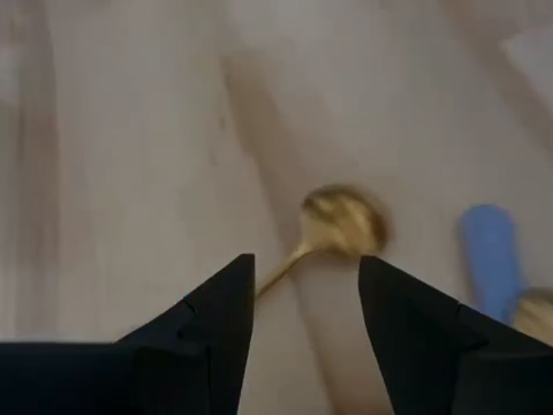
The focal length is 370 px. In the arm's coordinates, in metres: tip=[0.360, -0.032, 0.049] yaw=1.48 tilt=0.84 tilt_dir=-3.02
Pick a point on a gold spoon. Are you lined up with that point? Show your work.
Gold spoon: at (342, 224)
Going straight down, the gripper lands at: (334, 313)
Offset right in the image ≈ 0.007 m
Offset up in the image ≈ 0.037 m
Image right, in the arm's axes = (cos(yaw), sin(yaw)) = (cos(1.48), sin(1.48)) = (0.091, 0.996)
Image up, in the arm's axes = (-sin(yaw), cos(yaw)) = (-0.996, 0.091)
Move = offset right × image right + offset up × image up = 0.007 × (0.091, 0.996) + 0.037 × (-0.996, 0.091) = (-0.036, 0.010) m
New position = tip + move = (0.360, -0.032) + (-0.036, 0.010) = (0.324, -0.022) m
Distance to move = √((-0.036)² + 0.010²) = 0.037 m
Lined up (within 0.02 m)? 0.037 ≥ 0.02, so no
